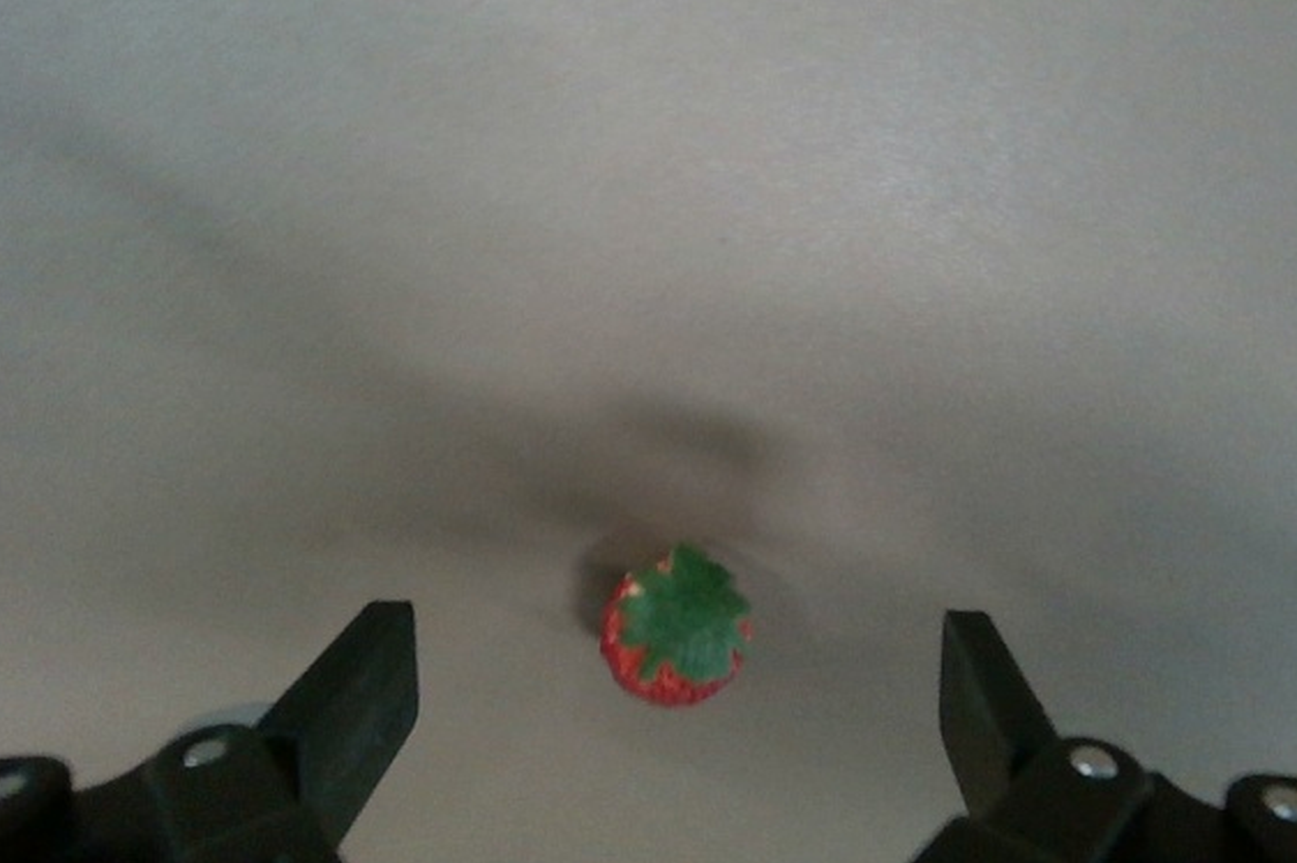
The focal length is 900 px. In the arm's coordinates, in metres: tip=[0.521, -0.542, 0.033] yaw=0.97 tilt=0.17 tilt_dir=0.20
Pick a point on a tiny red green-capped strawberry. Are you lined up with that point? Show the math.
Tiny red green-capped strawberry: pixel (677, 626)
Spot straight below the gripper: (676, 617)
Gap right in the image: about 0.000 m
Gap up in the image: about -0.002 m
Image right, in the arm's axes = (cos(yaw), sin(yaw)) = (cos(0.97), sin(0.97)) = (0.565, 0.825)
Image up, in the arm's axes = (-sin(yaw), cos(yaw)) = (-0.825, 0.565)
Move = gap right * image right + gap up * image up = 0.000 * (0.565, 0.825) + (-0.002) * (-0.825, 0.565) = (0.002, -0.001) m
Target = tip + move = (0.521, -0.542) + (0.002, -0.001) = (0.523, -0.543) m
Distance to move = sqrt(0.002^2 + (-0.001)^2) = 0.002 m
Lined up (within 0.02 m)? 0.002 < 0.02, so yes
